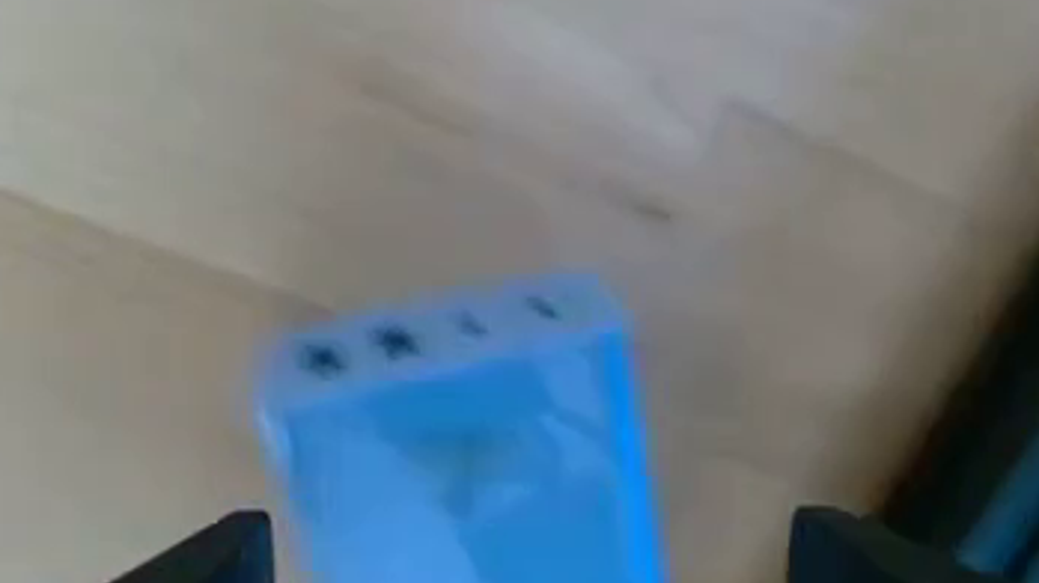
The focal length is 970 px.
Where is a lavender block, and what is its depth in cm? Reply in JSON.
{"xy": [471, 527], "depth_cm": 12.2}
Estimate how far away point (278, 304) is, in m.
0.136
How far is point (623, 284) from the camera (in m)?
0.139
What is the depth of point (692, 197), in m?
0.136
